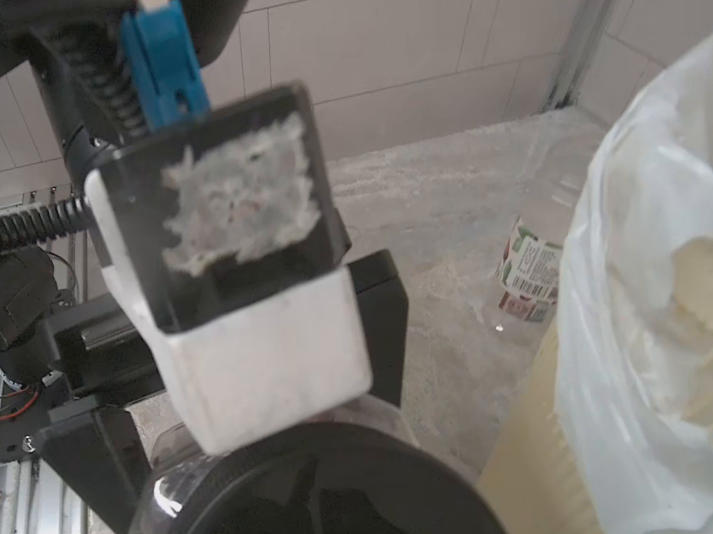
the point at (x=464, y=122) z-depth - 84cm
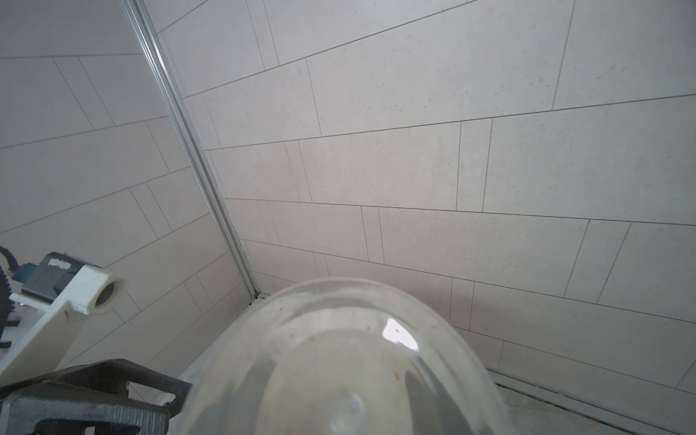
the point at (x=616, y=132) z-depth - 28cm
